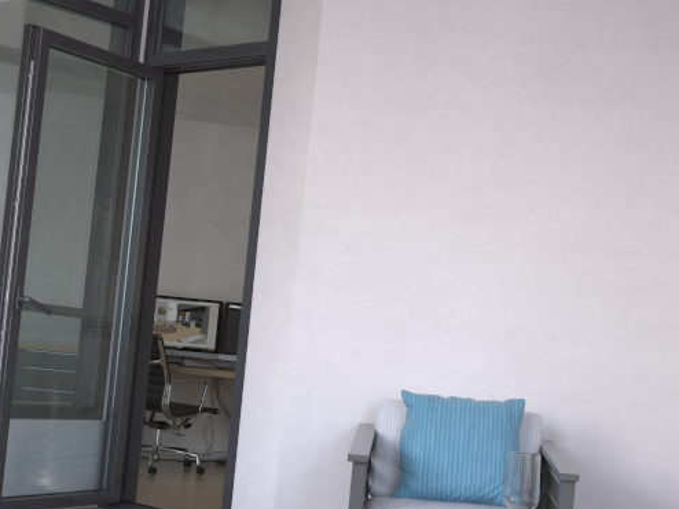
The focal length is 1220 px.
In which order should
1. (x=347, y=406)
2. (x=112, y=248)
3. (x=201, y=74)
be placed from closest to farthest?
(x=347, y=406) → (x=112, y=248) → (x=201, y=74)

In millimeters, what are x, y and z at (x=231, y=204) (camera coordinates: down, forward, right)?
(-399, 9900, -856)

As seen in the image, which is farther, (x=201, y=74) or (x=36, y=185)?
(x=201, y=74)

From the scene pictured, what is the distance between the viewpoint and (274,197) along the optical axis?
5.18m

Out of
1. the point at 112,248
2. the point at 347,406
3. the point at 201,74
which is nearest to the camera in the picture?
the point at 347,406

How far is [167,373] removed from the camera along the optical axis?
879 cm

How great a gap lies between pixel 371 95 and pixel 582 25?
3.11 ft

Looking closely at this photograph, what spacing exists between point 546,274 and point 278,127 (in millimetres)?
1290

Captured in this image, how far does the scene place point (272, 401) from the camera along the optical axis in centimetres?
505

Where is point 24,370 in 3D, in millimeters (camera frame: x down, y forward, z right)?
(488, 5222, -1312)

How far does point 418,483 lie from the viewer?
449cm

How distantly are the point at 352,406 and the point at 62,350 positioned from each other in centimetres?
132

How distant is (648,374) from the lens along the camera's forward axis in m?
5.06

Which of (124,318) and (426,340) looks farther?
(124,318)

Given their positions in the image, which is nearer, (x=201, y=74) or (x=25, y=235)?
(x=25, y=235)

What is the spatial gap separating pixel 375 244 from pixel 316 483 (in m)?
1.01

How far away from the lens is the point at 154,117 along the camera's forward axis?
5.75 m

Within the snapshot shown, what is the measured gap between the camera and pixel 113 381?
5.66m

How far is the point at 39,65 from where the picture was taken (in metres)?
5.17

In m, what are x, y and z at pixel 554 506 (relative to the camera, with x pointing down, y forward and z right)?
(0.95, 4.50, 0.81)

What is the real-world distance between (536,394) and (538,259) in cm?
57

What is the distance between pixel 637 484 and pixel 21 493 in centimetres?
259

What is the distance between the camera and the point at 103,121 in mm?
5549
